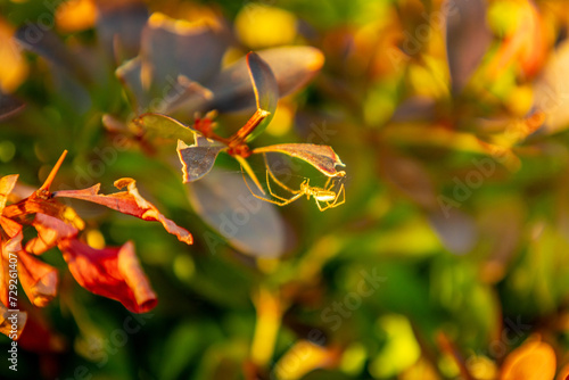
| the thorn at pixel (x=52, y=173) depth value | 17.8 cm |
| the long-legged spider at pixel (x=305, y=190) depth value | 18.4 cm |
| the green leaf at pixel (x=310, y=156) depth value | 17.2 cm |
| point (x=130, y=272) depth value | 17.1 cm |
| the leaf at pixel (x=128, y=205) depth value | 17.2 cm |
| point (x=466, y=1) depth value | 25.9 cm |
